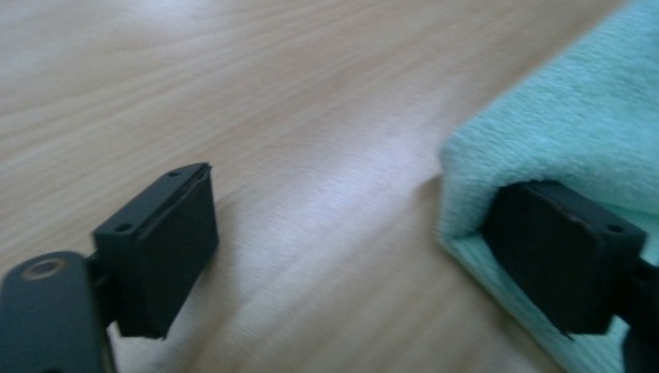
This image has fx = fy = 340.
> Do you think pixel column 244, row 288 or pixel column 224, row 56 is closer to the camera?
Looking at pixel column 244, row 288 and pixel column 224, row 56, what sits nearer the lens is pixel column 244, row 288.
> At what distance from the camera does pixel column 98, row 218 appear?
Along the camera's viewing axis, pixel column 98, row 218 is 10 cm out.
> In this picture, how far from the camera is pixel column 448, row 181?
The distance between the lens and pixel column 448, row 181 is 9 cm.
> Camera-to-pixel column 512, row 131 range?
The camera sees pixel column 512, row 131 at a depth of 9 cm.
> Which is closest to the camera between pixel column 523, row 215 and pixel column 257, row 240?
In this photo, of pixel column 523, row 215 and pixel column 257, row 240, the one closer to the camera is pixel column 523, row 215.
